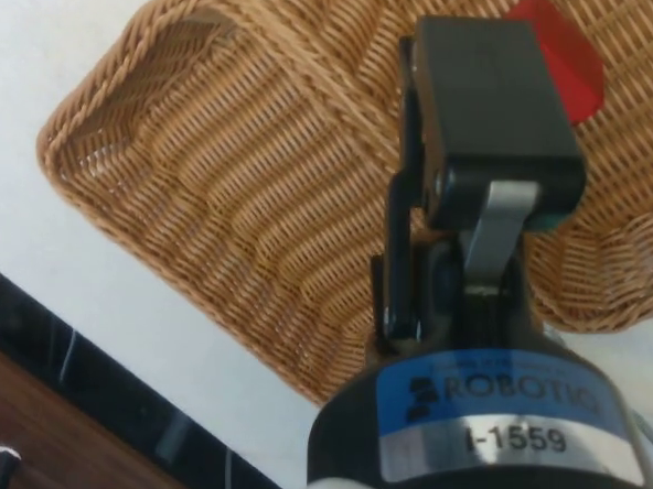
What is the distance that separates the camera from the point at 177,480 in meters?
0.874

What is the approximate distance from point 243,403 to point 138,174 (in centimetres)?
28.1

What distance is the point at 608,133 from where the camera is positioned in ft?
1.201

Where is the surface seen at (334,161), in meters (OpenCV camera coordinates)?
(0.005, -0.053, 0.427)

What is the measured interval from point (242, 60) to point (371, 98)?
0.105 m

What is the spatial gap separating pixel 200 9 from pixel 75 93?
0.097 metres

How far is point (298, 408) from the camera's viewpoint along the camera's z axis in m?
0.629

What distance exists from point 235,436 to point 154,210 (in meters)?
0.318

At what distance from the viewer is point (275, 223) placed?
0.475 meters

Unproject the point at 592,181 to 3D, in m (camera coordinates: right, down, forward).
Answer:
(0.151, -0.036, 0.383)

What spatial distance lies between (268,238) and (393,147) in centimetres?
16.8

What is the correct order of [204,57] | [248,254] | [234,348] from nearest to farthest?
[204,57]
[248,254]
[234,348]

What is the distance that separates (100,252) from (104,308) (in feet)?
0.232

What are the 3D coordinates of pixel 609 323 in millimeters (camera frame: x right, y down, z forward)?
(161, 45, 382)

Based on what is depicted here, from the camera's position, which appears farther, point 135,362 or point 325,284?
point 135,362

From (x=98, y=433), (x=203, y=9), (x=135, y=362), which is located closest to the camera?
(x=203, y=9)

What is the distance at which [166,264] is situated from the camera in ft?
1.498

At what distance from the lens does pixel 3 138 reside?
50.2 centimetres

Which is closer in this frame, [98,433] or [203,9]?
[203,9]

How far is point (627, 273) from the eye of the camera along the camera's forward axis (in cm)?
38.7

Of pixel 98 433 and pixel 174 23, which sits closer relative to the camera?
pixel 174 23

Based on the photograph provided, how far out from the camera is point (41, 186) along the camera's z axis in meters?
0.524

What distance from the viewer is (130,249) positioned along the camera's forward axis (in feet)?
1.477
